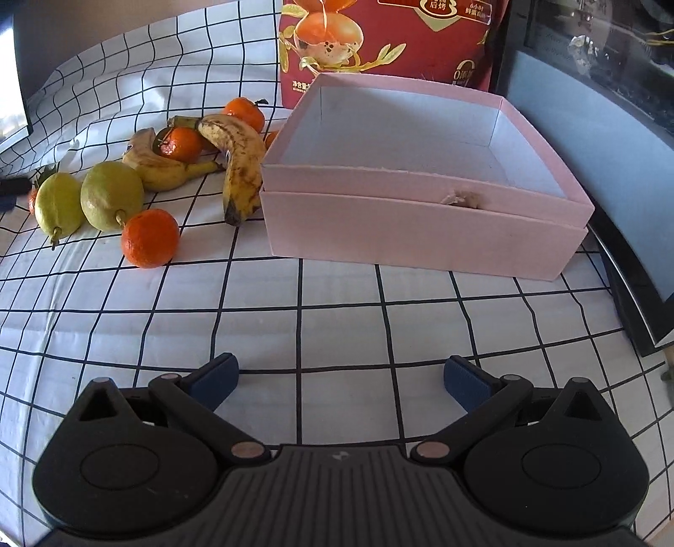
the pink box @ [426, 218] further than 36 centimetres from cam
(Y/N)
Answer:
N
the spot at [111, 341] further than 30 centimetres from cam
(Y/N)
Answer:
N
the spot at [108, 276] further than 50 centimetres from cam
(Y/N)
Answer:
N
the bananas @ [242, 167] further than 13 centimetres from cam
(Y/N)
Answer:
Y
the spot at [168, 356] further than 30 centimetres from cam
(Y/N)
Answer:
N
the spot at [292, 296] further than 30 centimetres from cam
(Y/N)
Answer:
N
